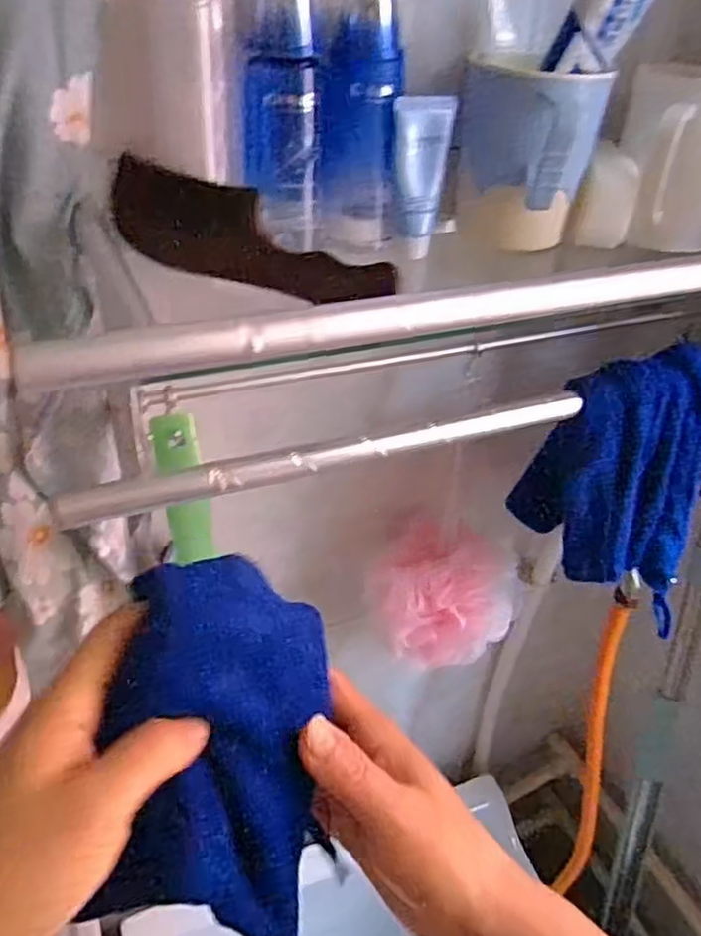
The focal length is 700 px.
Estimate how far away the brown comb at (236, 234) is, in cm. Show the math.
Endpoints: (110, 201), (396, 280)
True size ≈ 15.9 cm
Apparent size = √((396 - 110)² + (280 - 201)²) = 297 px
Depth = focal length × true size / apparent size = 700 × 15.9 / 297 = 37.5 cm
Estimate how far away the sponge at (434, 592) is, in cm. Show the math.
Endpoints: (429, 520), (429, 668)
True size ≈ 12.8 cm
Apparent size = 668 - 520 = 148 px
Depth = focal length × true size / apparent size = 700 × 12.8 / 148 = 60.5 cm
